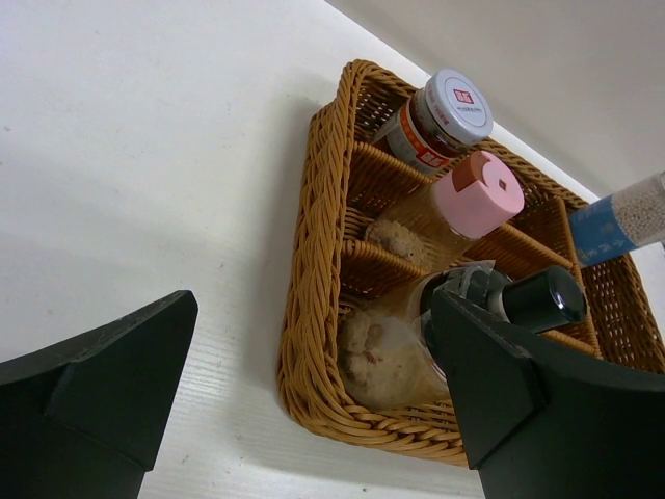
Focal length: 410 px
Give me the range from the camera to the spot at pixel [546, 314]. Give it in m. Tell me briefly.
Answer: 0.159 m from the camera.
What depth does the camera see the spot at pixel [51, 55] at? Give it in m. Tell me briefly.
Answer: Maybe 0.257 m.
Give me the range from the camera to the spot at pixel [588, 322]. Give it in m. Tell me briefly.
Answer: Somewhere near 0.349 m.
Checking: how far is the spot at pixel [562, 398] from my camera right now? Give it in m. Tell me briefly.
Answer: About 0.067 m from the camera.
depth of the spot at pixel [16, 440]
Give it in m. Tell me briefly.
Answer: 0.068 m from the camera.
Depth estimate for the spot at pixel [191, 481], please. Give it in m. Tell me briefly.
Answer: About 0.201 m.
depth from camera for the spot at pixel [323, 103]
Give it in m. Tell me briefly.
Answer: Roughly 0.382 m from the viewpoint.
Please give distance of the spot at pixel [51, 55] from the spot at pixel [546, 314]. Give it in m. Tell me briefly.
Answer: Best guess: 0.319 m.
